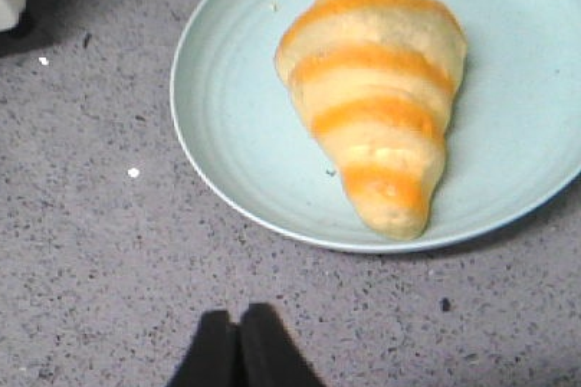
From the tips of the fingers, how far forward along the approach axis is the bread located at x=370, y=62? 0.189 metres.
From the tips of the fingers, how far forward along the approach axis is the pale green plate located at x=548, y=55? 0.220 metres.
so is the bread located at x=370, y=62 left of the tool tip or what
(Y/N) N.
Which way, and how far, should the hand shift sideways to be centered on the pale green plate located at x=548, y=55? Right by 0.142 metres.
